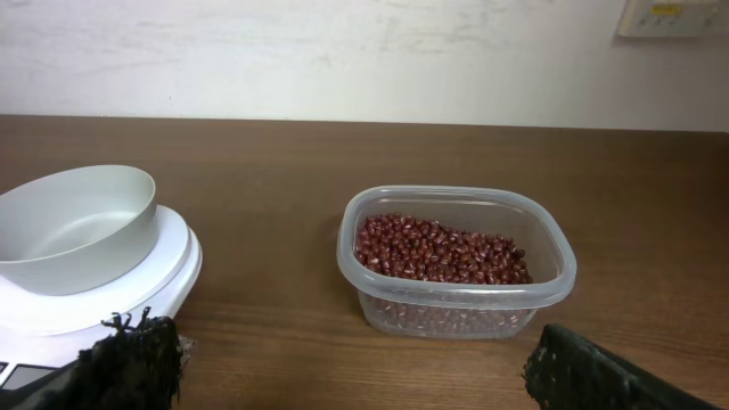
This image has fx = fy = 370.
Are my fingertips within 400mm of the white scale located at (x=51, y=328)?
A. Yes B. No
A
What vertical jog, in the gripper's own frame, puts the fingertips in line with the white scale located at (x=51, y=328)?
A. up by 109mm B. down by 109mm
B
